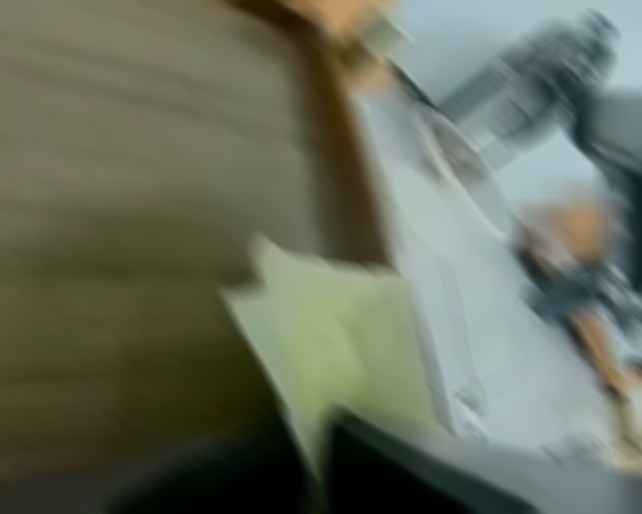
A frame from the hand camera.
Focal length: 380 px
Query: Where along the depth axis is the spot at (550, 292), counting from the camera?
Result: 261.3 centimetres
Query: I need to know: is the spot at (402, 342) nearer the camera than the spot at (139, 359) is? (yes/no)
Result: no
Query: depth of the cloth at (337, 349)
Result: 11.4 centimetres
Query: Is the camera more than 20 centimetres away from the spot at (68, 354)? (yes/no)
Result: no
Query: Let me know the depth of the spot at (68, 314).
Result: 8.0 centimetres
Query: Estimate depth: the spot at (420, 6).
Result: 204.0 centimetres
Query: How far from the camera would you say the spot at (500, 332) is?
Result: 205.3 centimetres
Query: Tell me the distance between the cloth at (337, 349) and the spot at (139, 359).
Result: 5.6 centimetres
